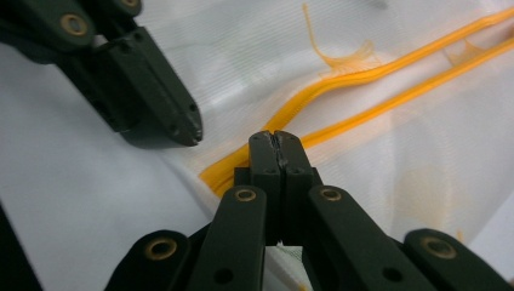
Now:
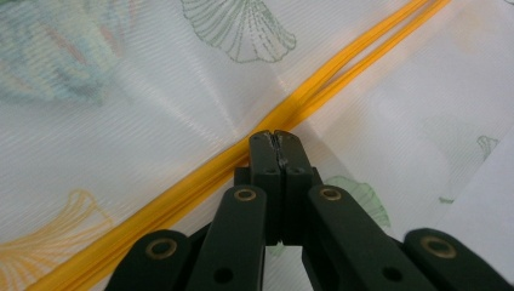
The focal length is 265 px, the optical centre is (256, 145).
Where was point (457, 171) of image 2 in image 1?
out of view
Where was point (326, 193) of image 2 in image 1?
on the gripper
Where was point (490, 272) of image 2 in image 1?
on the gripper
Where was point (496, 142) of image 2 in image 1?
out of view
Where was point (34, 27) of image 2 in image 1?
out of view
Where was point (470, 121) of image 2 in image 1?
out of view
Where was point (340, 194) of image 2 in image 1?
on the gripper
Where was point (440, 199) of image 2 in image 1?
out of view
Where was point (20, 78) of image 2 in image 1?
out of view
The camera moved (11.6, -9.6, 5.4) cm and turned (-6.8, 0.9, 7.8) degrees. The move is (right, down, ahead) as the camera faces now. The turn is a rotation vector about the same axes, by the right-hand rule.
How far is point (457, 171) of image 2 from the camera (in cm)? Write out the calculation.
In image 1: out of view, so can't triangulate
Depth by eye ≈ 13.4 cm
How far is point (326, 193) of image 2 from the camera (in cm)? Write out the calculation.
In image 1: it moves with the camera, so can't triangulate
Depth by eye ≈ 7.2 cm
